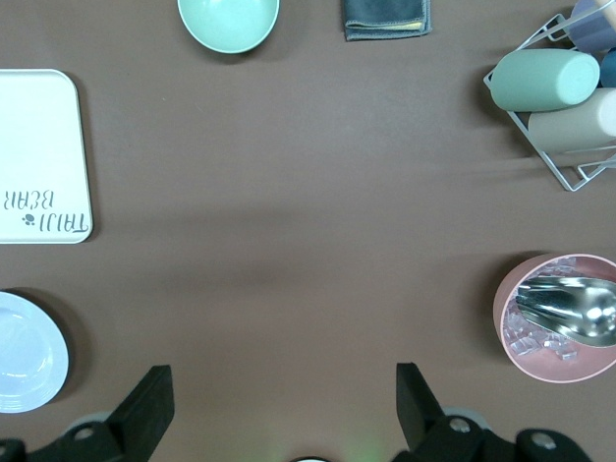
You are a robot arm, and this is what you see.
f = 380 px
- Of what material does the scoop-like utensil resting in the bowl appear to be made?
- Shiny, silver-coloured metal
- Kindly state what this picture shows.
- The picture shows a view from above of assorted kitchenware on a brownish-grey surface, with black gripper parts visible along the lower edge.
- How far does the spot at pixel 28,161 lie from the point of view of this shot?
- ~23.6 in
- The plate located at 25,353 is further than the spot at pixel 278,46 by how much?
- ~3.5 in
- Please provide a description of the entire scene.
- Several pieces of kitchenware are arranged around the edges of a brownish-grey surface, leaving the middle largely clear. A white tray with printed lettering and a pale round plate lie on the left, a mint-green bowl and a folded blue-grey cloth are at the top, and a white wire rack holding cups is at the upper right. A pink bowl containing clear, ice-like pieces and a metal utensil sits on the right, while two black gripper parts extend into view at the bottom.
- How far is the spot at pixel 338,401 from where the picture was taken?
- ~26.4 in
